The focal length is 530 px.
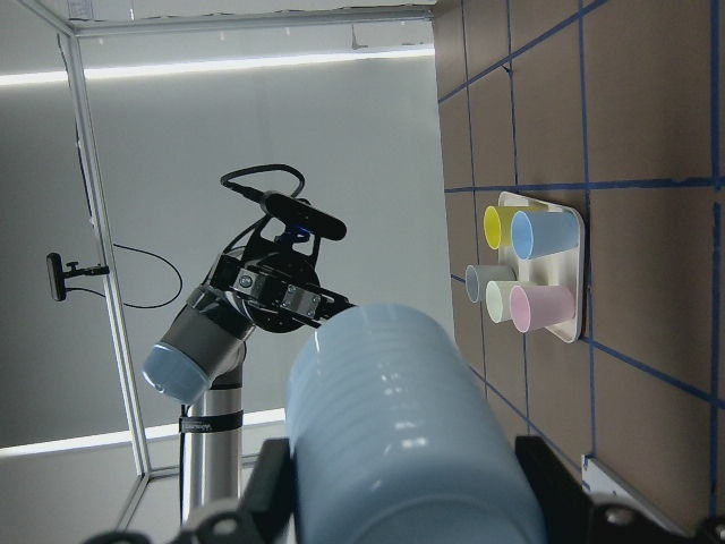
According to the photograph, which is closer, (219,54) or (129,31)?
(129,31)

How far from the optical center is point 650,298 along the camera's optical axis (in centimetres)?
65.8

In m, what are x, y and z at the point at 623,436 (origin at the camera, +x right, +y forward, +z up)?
(0.371, 0.753, -0.236)

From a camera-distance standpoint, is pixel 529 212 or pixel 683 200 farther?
pixel 529 212

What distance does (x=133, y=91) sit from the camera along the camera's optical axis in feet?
4.967

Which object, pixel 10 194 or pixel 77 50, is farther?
pixel 10 194

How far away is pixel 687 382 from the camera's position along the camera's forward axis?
0.611m

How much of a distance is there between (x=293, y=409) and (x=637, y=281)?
0.645m

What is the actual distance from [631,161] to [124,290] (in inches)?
56.27

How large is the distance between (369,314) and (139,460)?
1577 mm

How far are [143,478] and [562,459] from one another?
116.0 cm

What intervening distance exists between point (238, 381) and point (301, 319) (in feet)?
0.804

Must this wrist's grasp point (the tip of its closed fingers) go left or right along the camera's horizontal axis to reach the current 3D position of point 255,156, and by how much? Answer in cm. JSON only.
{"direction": "left", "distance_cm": 33.9}

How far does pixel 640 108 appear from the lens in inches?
25.02

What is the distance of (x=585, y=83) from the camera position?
0.746m

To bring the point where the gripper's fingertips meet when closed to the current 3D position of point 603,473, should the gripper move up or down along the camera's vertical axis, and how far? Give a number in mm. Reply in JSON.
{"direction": "down", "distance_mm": 248}

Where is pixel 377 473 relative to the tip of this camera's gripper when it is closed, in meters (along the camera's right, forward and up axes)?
(-0.009, -0.049, 0.015)

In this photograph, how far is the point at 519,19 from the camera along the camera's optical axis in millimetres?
916

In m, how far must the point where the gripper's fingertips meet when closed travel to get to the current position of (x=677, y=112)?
0.581

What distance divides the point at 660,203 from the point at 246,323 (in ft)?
1.653

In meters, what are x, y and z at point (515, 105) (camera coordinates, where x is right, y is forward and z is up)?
(0.279, 0.973, 0.307)

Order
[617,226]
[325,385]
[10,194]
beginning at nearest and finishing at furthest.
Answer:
[325,385] → [617,226] → [10,194]

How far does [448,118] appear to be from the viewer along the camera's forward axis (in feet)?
4.508

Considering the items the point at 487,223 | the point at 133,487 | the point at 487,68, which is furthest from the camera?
the point at 133,487

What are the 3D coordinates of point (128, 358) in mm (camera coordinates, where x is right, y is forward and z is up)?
(-661, 1474, -242)

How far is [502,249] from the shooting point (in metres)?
1.103

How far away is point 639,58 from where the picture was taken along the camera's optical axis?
627 mm
